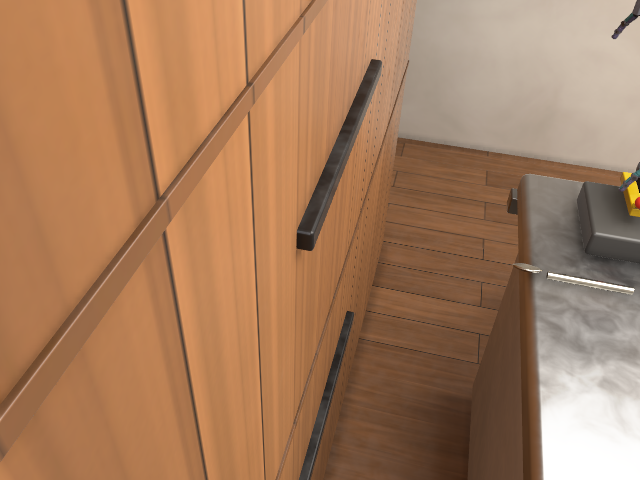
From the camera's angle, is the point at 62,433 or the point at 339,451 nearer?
the point at 62,433

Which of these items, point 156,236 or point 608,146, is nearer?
point 156,236

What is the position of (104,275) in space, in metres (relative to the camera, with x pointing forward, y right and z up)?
(0.263, -0.096, -0.016)

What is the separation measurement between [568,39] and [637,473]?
91.40 inches

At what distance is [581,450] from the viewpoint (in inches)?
35.09

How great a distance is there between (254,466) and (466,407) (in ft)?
4.555

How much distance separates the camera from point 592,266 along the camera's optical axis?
121.0 centimetres

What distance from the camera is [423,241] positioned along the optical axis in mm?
2558

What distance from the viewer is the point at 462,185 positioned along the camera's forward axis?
2.893 metres

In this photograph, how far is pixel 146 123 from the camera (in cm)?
27.9

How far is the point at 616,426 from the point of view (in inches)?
36.43

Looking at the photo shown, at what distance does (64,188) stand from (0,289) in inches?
1.79

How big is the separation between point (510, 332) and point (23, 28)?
1.409 metres

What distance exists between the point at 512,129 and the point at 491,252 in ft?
2.782

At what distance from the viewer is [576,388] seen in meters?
0.978

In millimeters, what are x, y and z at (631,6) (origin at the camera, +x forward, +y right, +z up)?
(2555, 1346, 1009)

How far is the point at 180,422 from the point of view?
40.4 centimetres

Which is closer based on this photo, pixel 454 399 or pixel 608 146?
pixel 454 399

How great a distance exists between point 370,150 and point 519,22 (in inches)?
70.44

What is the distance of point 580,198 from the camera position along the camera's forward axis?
1.343m

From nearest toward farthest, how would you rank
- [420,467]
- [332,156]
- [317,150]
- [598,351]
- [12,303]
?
1. [12,303]
2. [317,150]
3. [332,156]
4. [598,351]
5. [420,467]

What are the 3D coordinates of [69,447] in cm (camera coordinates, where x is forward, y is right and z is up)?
(26.4, -11.2, -9.3)

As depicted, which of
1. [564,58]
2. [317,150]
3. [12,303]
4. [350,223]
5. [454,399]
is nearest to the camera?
[12,303]
